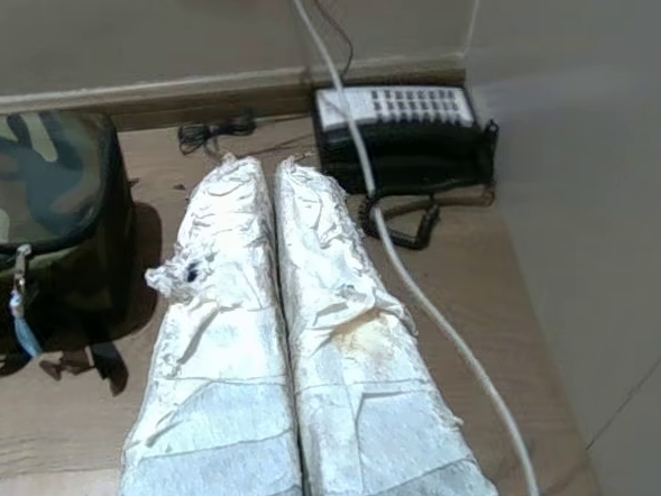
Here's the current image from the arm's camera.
Depth-wise, which is further back, point (554, 435) or point (318, 122)?
[A] point (318, 122)
[B] point (554, 435)
Answer:
A
Along the viewing direction, how far away is point (103, 429)?
[A] 372 millimeters
[B] 186 millimeters
[C] 93 millimeters
[D] 745 millimeters
Answer:
D
Which is farther away in this picture, point (646, 422) or point (88, 70)?
[A] point (646, 422)
[B] point (88, 70)
Answer:
B
I want to know how far point (173, 2) is from the camera.
[A] 862 millimeters
[B] 1656 millimeters
[C] 449 millimeters
[D] 234 millimeters
Answer:
A
camera to point (71, 393) distance pls
[A] 466 millimeters
[B] 766 millimeters
Answer:
B
Taking depth into account, what's the distance between point (554, 435) and point (318, 122)?
[A] 247 millimeters
[B] 131 millimeters
[C] 463 millimeters
Answer:
C
